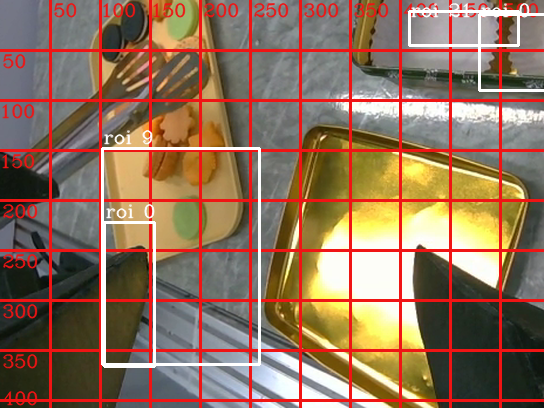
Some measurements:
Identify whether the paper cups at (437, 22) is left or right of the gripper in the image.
right
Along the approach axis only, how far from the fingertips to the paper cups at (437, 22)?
roughly 0.204 m
